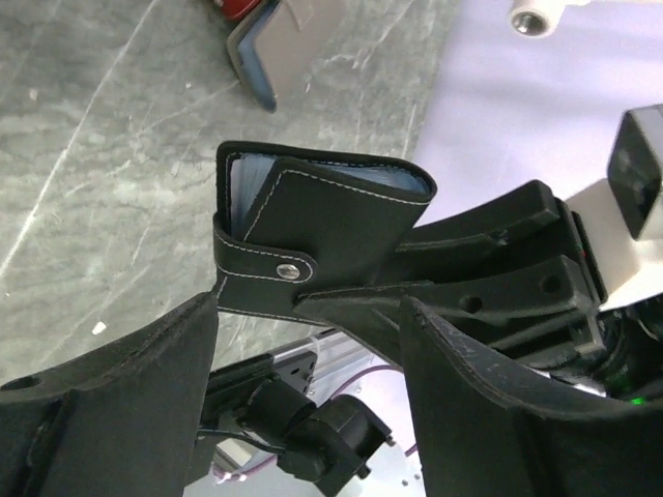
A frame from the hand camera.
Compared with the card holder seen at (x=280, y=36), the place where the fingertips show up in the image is lower.
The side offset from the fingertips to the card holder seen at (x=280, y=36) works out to 0.028 m to the left.
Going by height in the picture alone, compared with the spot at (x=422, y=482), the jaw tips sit higher.
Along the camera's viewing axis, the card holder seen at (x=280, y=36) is 0.309 m out.
